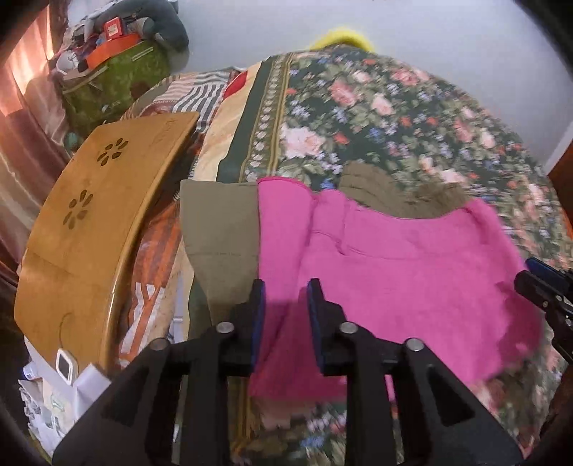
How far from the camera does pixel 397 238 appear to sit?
0.542ft

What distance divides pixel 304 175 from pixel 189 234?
0.421 ft

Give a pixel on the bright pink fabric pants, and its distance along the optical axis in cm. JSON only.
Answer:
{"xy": [376, 265], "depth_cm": 14.6}

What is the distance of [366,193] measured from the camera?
200 millimetres

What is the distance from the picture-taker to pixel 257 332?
0.085 m

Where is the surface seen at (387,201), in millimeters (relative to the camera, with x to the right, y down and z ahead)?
(98, -28, 196)

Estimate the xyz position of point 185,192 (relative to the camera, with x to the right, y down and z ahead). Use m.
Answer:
(-0.083, -0.031, 0.164)

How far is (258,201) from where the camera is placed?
0.168m

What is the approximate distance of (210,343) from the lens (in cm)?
6.9

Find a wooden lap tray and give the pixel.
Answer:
(94,222)

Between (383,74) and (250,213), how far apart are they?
0.365 metres

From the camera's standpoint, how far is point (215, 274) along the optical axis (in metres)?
0.138

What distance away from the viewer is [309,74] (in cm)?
29.2

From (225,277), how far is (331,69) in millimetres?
361

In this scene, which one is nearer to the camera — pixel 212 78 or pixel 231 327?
pixel 231 327

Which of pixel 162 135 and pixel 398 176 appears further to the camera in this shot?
pixel 162 135

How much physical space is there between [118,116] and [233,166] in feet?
3.495

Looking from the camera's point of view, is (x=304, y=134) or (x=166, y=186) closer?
(x=304, y=134)

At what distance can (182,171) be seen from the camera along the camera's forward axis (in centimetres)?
31.5
